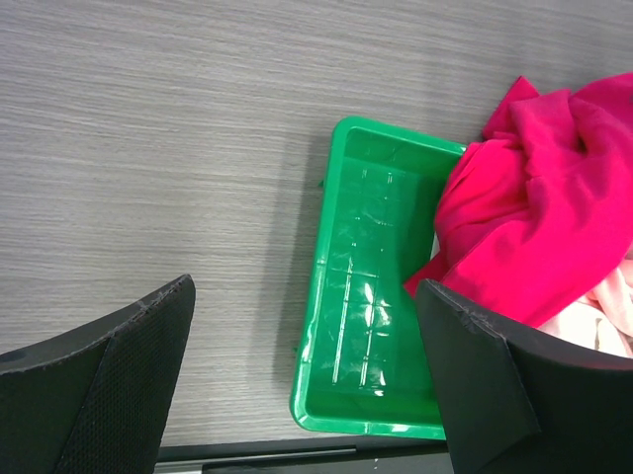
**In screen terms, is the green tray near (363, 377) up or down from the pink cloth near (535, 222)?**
Down

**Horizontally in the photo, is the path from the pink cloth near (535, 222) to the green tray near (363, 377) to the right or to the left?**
Left

